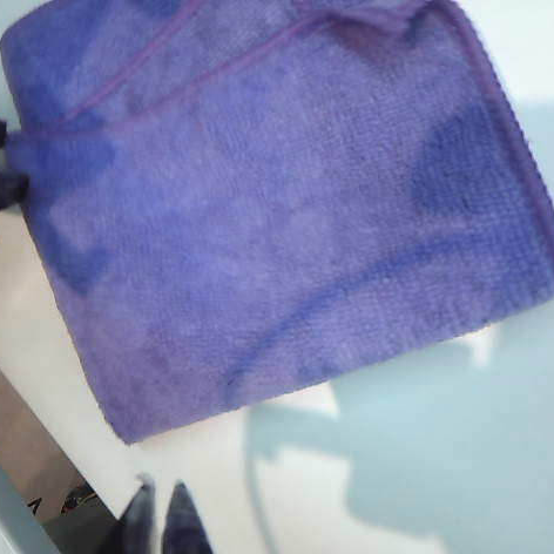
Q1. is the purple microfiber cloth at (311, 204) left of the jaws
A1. no

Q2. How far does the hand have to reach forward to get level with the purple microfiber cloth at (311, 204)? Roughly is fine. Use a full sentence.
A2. Looking down the gripper's axis, the fingertips are behind the purple microfiber cloth at (311, 204) by 9 cm.

